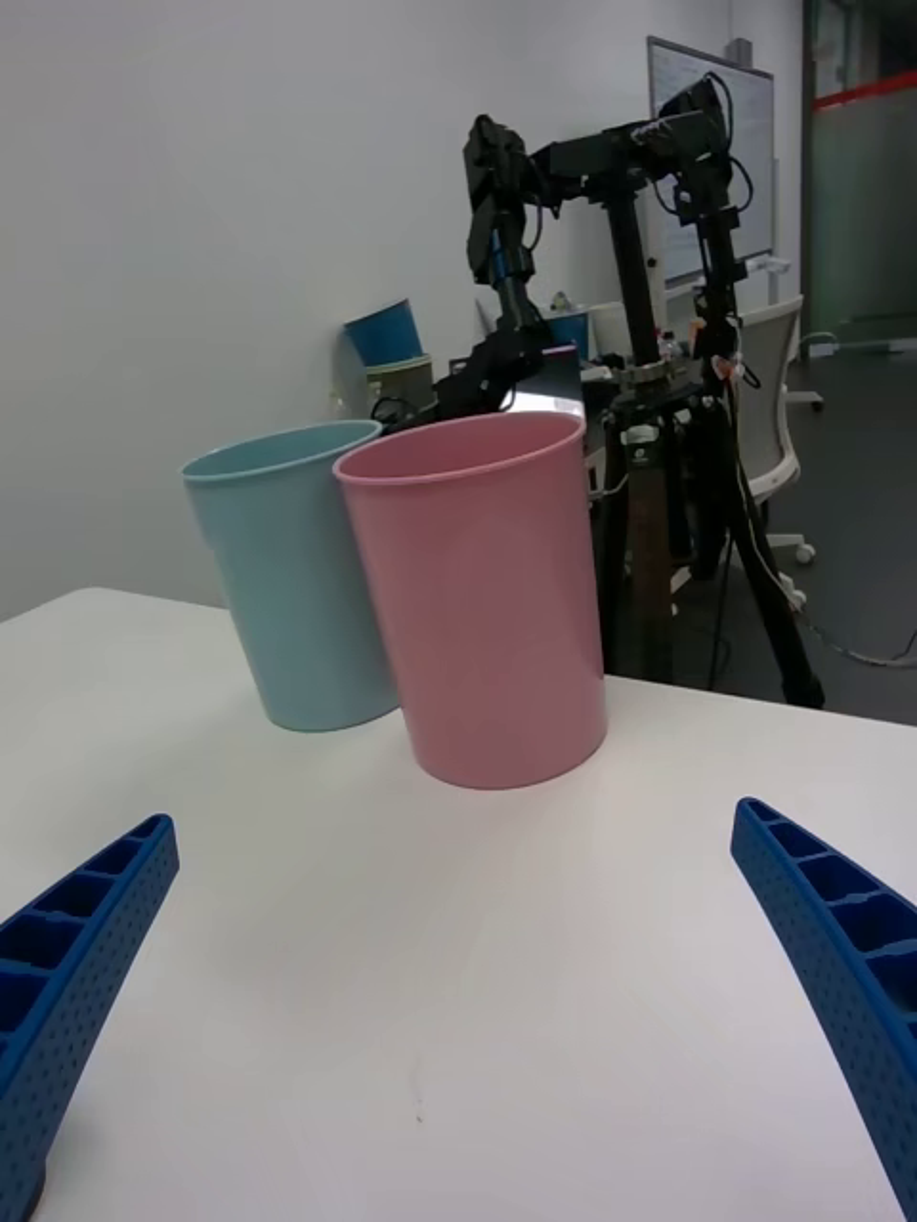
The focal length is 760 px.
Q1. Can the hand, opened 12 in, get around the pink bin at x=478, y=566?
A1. Yes

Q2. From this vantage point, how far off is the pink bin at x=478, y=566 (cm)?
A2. 43.7 cm

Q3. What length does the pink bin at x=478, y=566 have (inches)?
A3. 10.5 in

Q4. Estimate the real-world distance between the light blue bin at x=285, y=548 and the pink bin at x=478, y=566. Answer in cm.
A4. 17.9 cm

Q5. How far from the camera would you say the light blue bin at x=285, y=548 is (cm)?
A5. 55.1 cm

